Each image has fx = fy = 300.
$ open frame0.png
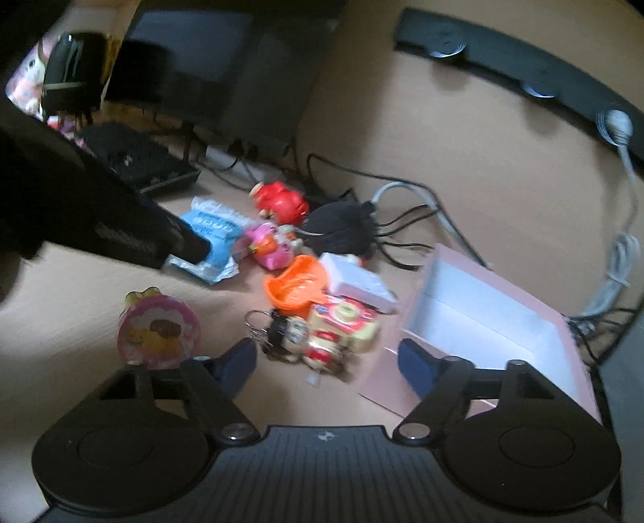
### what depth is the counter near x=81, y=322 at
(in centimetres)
16cm

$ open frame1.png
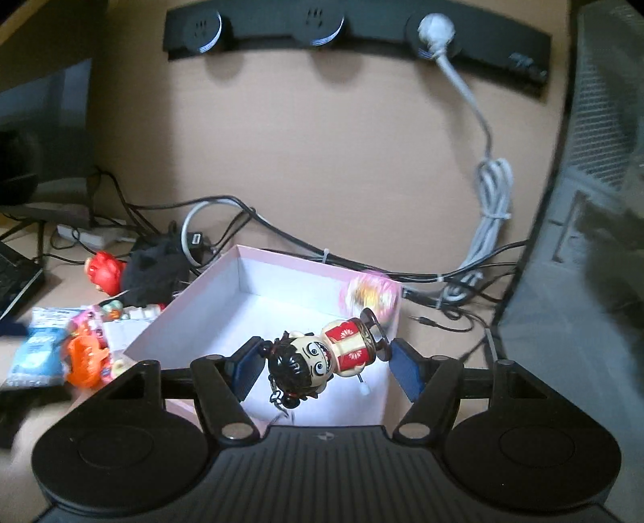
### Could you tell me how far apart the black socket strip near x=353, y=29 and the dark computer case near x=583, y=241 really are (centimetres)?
31cm

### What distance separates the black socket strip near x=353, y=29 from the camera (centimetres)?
23cm

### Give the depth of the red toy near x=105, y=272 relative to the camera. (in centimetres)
30cm

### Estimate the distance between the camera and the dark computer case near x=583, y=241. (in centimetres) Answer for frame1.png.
21cm

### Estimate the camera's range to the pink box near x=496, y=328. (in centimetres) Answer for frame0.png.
32cm

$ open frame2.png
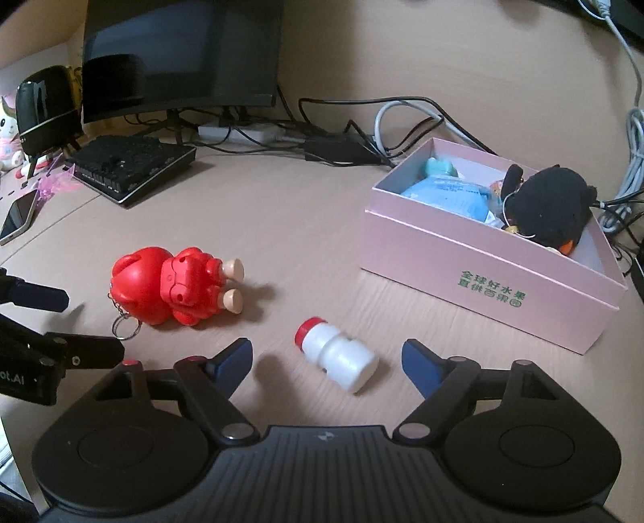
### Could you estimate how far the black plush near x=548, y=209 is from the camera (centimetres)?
20cm

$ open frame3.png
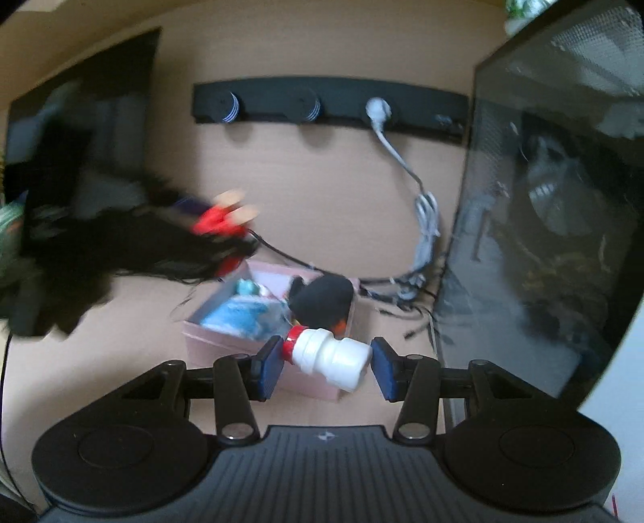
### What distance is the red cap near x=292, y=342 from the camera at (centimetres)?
14cm

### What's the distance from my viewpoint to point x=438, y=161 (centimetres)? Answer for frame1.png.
30cm

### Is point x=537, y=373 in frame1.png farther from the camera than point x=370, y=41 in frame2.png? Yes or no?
no

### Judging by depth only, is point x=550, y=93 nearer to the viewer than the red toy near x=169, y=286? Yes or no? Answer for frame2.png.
no

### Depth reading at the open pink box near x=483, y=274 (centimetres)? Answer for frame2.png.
17cm

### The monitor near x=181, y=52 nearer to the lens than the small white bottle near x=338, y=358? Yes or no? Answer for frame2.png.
no

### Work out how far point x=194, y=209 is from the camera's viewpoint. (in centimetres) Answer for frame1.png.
35cm

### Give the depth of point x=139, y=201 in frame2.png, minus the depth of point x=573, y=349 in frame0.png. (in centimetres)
10cm

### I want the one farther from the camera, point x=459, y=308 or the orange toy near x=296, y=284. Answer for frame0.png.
point x=459, y=308

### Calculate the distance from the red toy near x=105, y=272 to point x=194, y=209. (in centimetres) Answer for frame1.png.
14cm

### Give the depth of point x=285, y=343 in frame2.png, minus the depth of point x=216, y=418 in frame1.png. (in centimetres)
11cm

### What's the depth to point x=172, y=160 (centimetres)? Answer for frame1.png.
38cm

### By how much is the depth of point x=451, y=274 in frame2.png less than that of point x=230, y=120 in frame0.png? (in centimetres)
21cm

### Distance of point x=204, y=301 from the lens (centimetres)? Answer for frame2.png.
16cm

